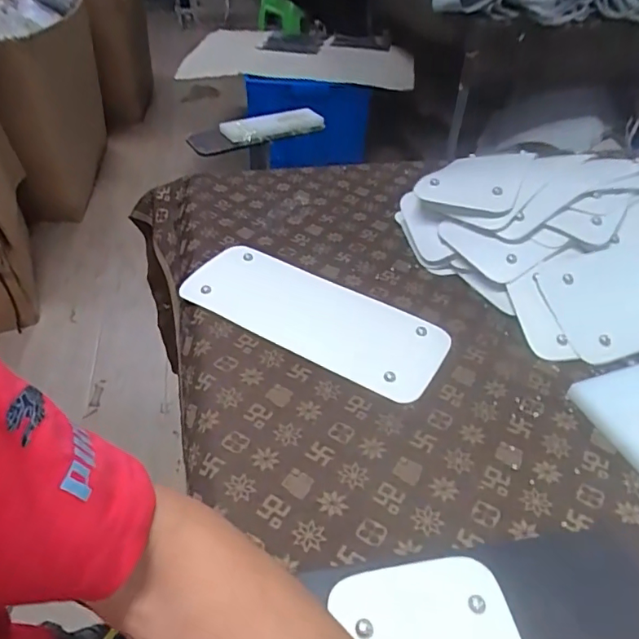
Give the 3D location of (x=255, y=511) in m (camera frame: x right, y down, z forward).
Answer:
(-0.050, 0.151, 0.406)

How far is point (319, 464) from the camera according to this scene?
0.439m

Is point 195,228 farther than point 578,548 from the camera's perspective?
Yes

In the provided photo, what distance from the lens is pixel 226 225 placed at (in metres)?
0.688

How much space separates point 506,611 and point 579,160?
595mm

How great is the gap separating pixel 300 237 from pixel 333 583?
431mm

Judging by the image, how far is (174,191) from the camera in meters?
0.773

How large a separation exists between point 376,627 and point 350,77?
1937mm

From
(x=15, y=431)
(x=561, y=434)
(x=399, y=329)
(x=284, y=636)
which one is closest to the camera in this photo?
(x=15, y=431)

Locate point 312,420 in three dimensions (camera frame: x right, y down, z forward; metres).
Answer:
(-0.006, 0.093, 0.471)

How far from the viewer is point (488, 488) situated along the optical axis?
0.429 meters

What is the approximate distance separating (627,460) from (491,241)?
0.277 m

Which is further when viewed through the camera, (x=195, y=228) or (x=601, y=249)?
(x=195, y=228)

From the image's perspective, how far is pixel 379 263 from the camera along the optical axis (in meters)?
0.647

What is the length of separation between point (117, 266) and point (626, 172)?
1493 mm

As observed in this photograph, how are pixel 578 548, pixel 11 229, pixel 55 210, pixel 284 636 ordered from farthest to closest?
pixel 55 210, pixel 11 229, pixel 578 548, pixel 284 636

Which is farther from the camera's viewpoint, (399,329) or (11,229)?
(11,229)

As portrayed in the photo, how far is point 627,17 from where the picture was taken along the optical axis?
1645 mm

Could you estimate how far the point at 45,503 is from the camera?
237 mm

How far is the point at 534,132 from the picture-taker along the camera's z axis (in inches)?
77.67

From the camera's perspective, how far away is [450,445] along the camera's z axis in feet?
1.503

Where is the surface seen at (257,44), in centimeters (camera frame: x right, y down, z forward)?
(-21.7, -95.9, 179.2)

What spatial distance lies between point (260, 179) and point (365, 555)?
54.6cm
